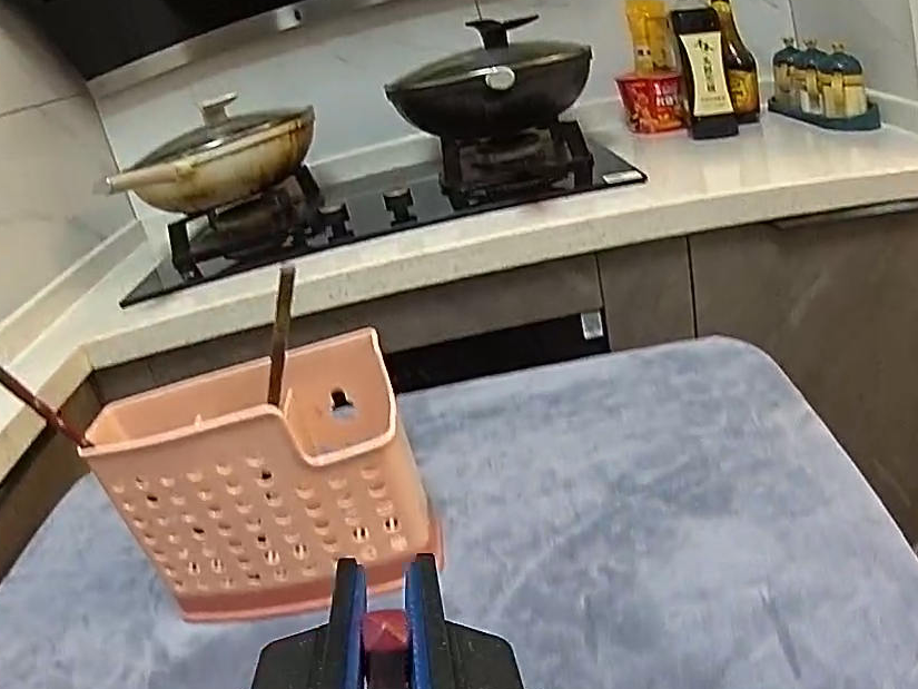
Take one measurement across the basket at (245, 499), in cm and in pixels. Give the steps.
Physical size ≈ 15.8 cm
Edge pixels: (222, 371), (295, 611)
Size in the image = √((295 - 222)² + (611 - 371)²) = 251 px
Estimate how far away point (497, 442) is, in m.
0.522
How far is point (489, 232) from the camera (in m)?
0.787
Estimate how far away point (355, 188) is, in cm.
117.5
